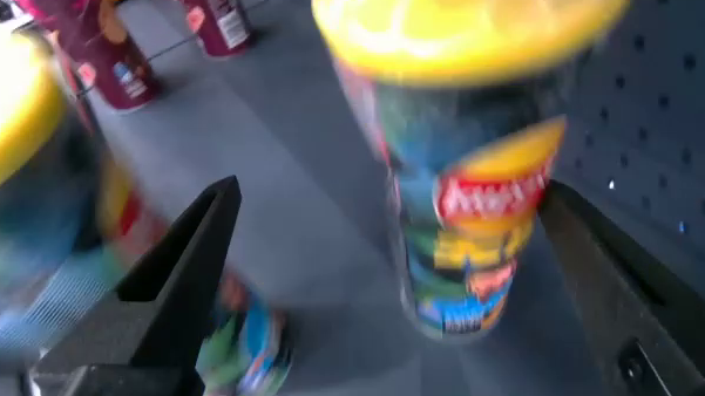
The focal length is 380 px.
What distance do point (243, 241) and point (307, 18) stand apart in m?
0.296

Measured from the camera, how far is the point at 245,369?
0.625 feet

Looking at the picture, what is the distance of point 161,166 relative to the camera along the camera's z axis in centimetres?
34.9

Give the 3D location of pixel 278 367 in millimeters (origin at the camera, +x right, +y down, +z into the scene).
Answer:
(-42, 95, 216)

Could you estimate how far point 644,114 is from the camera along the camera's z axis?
21.6cm

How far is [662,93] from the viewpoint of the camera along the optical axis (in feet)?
0.665

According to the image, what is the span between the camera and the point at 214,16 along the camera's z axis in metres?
0.400

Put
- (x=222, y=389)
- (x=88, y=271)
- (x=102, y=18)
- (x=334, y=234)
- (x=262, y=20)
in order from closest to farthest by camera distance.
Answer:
1. (x=88, y=271)
2. (x=222, y=389)
3. (x=334, y=234)
4. (x=102, y=18)
5. (x=262, y=20)

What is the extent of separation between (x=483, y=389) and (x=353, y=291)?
0.304 feet

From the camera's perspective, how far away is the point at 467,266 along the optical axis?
14.0 cm

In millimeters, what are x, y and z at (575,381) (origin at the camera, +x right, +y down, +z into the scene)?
(116, 95, 197)

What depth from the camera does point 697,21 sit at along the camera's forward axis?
17.4 cm

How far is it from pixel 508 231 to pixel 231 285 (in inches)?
4.88

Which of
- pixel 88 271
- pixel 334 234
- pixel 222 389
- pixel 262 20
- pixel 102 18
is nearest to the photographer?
pixel 88 271

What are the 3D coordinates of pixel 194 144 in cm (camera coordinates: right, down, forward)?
(-14.7, -5.0, 35.9)

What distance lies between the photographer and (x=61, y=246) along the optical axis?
104 mm

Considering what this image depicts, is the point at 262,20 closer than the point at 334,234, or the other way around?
the point at 334,234

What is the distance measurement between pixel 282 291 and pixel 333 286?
35mm

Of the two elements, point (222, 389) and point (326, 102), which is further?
point (326, 102)

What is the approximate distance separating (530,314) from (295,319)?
0.465 feet

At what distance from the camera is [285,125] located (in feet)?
1.154

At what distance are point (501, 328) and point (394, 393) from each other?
70mm

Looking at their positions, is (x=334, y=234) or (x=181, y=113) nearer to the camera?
(x=334, y=234)
